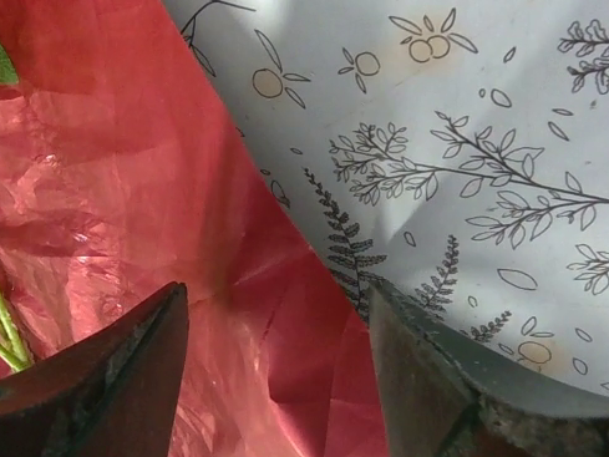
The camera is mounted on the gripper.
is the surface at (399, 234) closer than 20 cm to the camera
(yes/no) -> Yes
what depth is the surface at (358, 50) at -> Looking through the camera, the surface at (358, 50) is about 12.5 cm away.
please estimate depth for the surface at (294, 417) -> From the viewpoint of this photo, the surface at (294, 417) is 19.4 cm away.
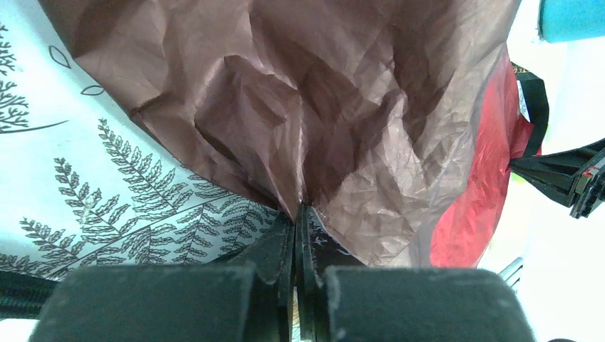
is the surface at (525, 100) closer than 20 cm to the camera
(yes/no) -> No
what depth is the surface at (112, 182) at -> Looking through the camera, the surface at (112, 182) is about 10.8 cm away.
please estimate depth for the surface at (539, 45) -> From the viewpoint of this photo, the surface at (539, 45) is 44.9 cm away.
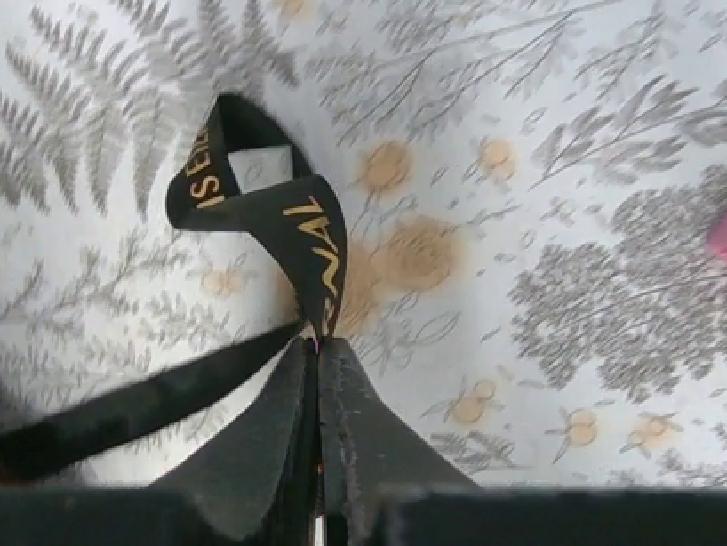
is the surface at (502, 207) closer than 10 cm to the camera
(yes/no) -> No
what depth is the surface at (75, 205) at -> Looking through the camera, the surface at (75, 205) is about 32.4 cm away.
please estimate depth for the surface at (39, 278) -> From the viewpoint of this photo, the surface at (39, 278) is 32.7 cm away.
